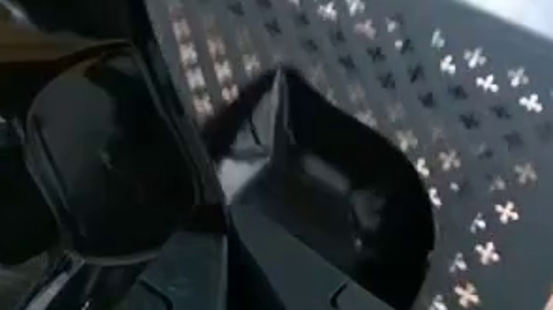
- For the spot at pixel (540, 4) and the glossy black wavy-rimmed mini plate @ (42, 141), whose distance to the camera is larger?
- That would be the spot at pixel (540, 4).
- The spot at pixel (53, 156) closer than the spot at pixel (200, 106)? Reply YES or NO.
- YES
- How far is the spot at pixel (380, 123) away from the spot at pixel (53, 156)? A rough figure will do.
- About 14 cm.
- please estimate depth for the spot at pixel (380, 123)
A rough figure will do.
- About 23 cm.
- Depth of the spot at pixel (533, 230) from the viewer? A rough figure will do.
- Maybe 23 cm.
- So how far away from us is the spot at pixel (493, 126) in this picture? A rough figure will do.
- I'd estimate 23 cm.
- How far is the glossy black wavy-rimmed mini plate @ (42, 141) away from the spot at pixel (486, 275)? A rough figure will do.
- About 16 cm.
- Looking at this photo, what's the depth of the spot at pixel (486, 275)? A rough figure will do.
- I'd estimate 22 cm.
